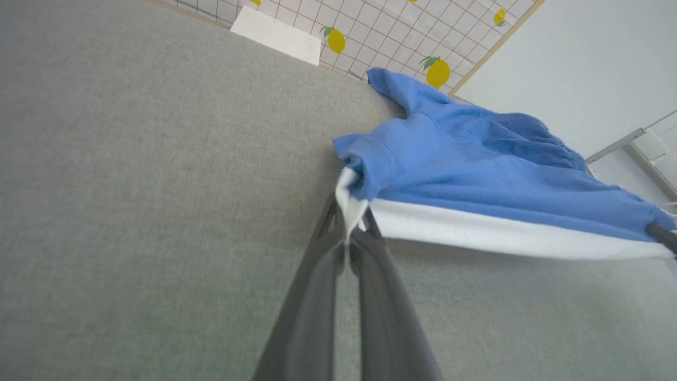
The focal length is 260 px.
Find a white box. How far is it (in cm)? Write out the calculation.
Location: (275, 35)
Endpoints: (236, 17), (320, 53)
Size in the image = √((320 − 236)² + (53 − 17)²) = 91 px
True size ≈ 22.3 cm
Distance = focal length × true size ÷ size in the image = 260 × 22.3 ÷ 91 = 63.7 cm
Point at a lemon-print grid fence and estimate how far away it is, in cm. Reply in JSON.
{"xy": [369, 31], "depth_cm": 72.2}
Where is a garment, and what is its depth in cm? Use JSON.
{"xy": [476, 170], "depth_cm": 23.4}
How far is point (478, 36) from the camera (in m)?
0.719
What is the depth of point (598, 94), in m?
1.076
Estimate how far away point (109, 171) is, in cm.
15.2
